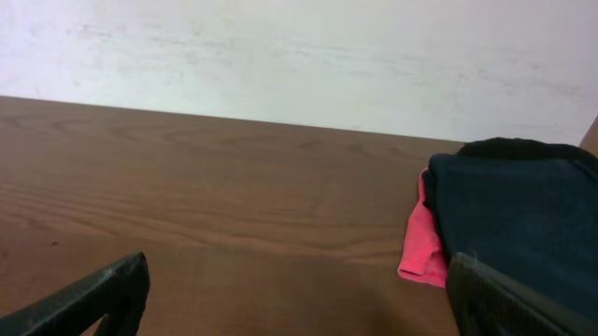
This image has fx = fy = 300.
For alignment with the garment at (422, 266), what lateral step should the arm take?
The left-right offset of the garment at (422, 266) with respect to the end effector is 13.0 centimeters right.
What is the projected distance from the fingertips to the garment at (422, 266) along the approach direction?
The garment at (422, 266) lies ahead of the gripper tips, along the gripper axis, by 17.2 centimeters.
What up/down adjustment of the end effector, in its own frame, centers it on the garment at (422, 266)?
For the arm to point straight at the garment at (422, 266), its up/down shift in gripper coordinates is 15.3 centimeters down.
